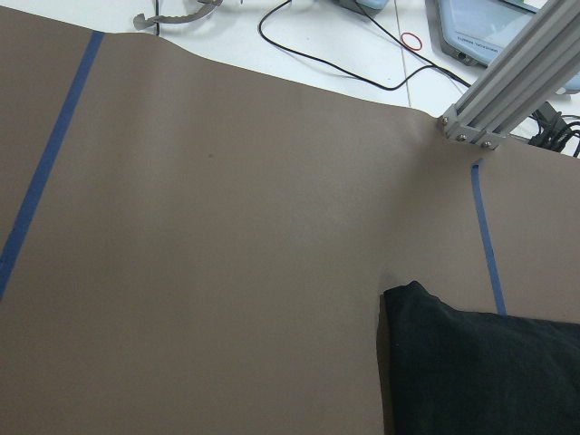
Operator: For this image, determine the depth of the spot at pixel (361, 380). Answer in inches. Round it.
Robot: 12 inches
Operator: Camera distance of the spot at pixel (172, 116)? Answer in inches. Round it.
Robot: 15 inches
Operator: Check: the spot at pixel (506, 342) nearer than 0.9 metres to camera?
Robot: yes
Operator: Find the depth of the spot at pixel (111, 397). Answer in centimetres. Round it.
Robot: 26 centimetres
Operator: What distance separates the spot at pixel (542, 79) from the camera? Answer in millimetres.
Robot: 390 millimetres
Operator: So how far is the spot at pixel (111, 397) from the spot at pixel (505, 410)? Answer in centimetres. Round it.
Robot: 29 centimetres
